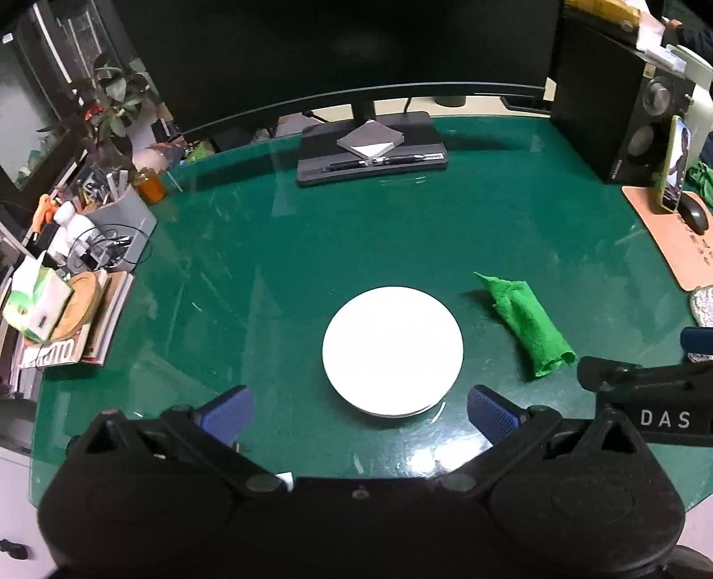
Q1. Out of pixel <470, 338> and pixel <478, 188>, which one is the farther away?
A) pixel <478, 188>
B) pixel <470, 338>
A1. A)

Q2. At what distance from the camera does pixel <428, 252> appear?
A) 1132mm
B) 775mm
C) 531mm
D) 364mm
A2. D)

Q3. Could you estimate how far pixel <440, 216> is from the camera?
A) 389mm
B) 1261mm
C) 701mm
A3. A)

